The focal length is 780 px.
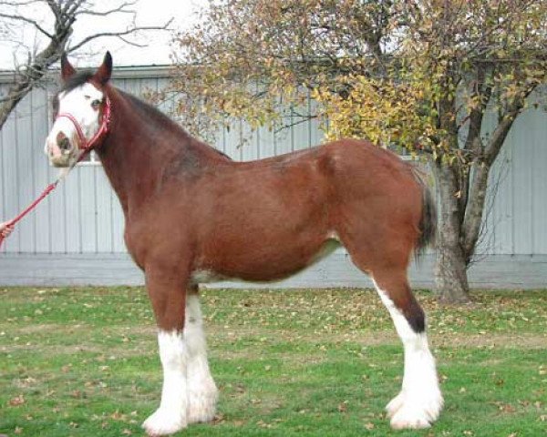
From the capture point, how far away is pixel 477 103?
933 centimetres

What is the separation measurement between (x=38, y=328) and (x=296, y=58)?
504 cm

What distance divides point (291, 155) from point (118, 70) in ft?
33.2

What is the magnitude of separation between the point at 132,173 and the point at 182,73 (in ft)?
22.9

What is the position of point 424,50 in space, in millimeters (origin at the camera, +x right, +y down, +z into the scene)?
(1777, -1982, 9133)

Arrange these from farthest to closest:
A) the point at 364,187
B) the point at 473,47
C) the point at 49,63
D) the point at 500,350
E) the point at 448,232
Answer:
the point at 49,63 > the point at 448,232 > the point at 473,47 > the point at 500,350 > the point at 364,187

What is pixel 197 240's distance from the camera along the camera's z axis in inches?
203

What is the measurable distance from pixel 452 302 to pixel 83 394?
22.4 ft

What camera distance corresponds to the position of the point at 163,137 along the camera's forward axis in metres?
5.44

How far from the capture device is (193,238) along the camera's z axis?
203 inches

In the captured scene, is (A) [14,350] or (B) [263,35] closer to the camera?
(A) [14,350]

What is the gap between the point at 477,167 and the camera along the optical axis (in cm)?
1190

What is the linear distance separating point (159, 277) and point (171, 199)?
530 mm

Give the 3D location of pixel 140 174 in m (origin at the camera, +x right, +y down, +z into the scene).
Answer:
(-0.91, -0.30, 5.34)

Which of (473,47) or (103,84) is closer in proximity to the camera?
(103,84)

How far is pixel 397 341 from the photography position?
862 centimetres

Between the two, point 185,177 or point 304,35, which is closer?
point 185,177

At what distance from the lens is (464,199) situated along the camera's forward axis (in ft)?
39.0

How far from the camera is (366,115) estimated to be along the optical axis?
29.6ft

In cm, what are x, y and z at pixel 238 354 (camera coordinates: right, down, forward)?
(-37, 143, 815)

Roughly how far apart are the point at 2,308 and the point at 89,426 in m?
7.29

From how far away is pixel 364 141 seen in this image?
545cm

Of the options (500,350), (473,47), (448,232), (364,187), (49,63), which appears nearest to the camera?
(364,187)
